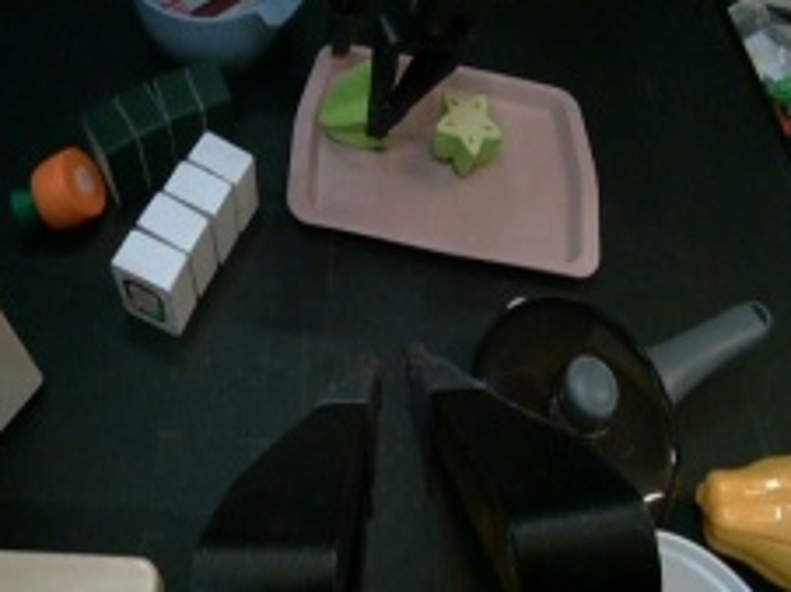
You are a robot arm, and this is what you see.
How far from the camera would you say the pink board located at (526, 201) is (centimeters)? 38.2 centimeters.
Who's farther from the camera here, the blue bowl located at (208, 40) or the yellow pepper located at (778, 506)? The blue bowl.
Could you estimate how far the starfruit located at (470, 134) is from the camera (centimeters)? 36.3 centimeters.
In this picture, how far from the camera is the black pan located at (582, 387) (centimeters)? 25.3 centimeters.
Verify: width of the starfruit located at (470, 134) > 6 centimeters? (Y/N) N.
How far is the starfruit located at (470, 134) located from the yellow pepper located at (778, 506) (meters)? 0.228 meters.
